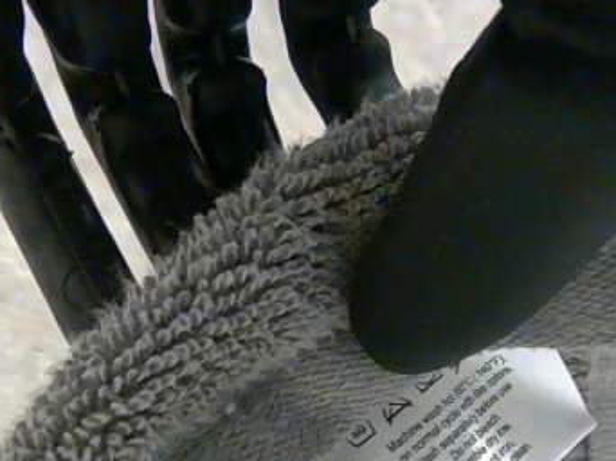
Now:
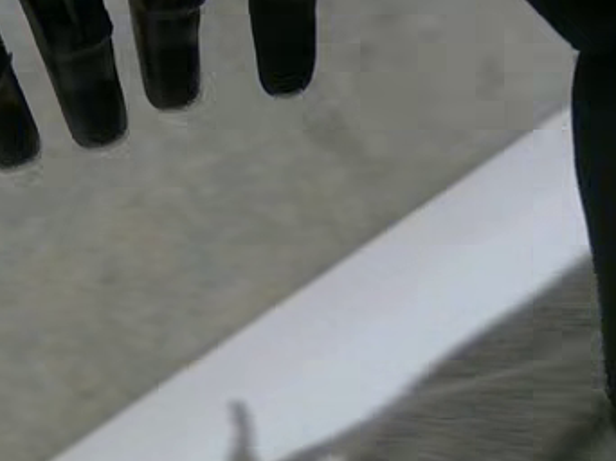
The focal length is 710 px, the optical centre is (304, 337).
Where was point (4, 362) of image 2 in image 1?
out of view
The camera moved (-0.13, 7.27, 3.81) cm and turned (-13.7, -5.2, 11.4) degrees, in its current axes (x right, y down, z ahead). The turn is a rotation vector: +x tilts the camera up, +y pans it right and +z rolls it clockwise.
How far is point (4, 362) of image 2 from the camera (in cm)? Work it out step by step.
Same point in image 1: out of view, so can't triangulate
Estimated depth ≈ 56.9 cm
